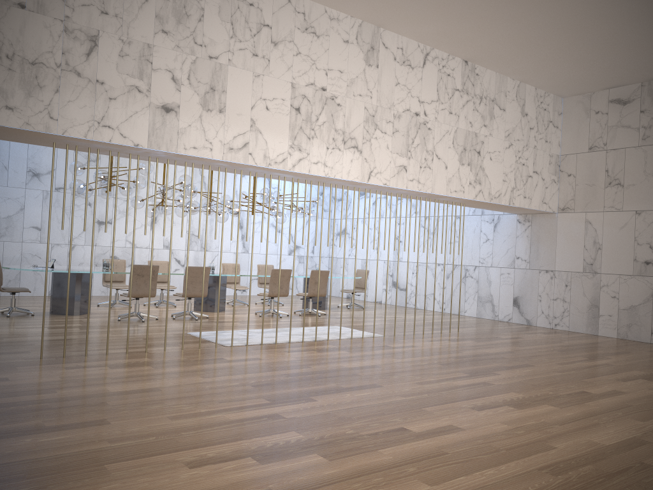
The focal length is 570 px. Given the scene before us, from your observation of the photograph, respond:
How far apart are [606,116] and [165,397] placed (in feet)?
34.1

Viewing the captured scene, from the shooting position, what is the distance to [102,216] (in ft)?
46.6

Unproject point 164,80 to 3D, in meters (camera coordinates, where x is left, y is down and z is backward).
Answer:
(1.97, -2.01, -6.89)

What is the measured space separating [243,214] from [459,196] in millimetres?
8002

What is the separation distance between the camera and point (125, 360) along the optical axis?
6.52 m

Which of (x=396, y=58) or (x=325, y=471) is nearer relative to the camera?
(x=325, y=471)

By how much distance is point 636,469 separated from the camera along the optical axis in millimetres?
3836

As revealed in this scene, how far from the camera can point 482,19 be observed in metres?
8.51

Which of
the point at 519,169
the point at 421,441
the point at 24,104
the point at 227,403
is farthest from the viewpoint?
the point at 519,169

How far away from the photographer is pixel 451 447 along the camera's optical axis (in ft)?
13.4

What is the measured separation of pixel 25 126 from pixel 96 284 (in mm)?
8836

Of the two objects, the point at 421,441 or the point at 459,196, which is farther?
the point at 459,196

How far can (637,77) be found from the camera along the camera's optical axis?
10.7 metres

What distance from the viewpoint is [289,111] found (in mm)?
7990

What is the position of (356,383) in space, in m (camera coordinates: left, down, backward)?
(-0.31, 1.46, -6.00)

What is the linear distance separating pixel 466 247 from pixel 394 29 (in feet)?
21.7

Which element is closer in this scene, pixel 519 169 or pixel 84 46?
pixel 84 46

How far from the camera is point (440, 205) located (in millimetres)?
14884

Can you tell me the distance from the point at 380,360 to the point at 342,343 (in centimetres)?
134

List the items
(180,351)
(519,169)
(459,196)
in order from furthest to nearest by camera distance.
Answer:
(519,169) → (459,196) → (180,351)

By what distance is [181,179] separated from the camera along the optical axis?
1107cm

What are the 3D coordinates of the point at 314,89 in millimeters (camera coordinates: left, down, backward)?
(181, -2265, -8248)

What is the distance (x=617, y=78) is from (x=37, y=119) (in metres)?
10.0
